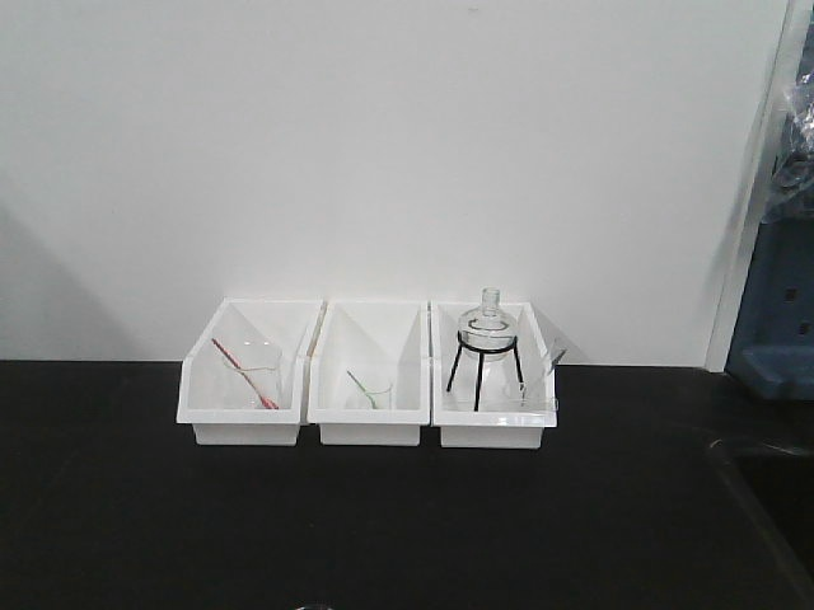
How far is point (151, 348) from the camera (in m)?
1.02
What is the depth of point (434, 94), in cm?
84.6
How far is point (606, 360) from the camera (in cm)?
101.0
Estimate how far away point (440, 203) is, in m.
0.91
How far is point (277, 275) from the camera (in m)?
0.95
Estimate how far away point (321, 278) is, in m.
0.96
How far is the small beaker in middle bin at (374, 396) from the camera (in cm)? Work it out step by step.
Endpoints: (355, 396), (394, 396)
Actual size ≈ 5.8 cm
Size in pixels = 394 − 355 = 39 px
Focal length ≈ 630 px
Depth = focal length × actual size ÷ size in pixels = 630 × 5.8 ÷ 39 = 93.7 cm
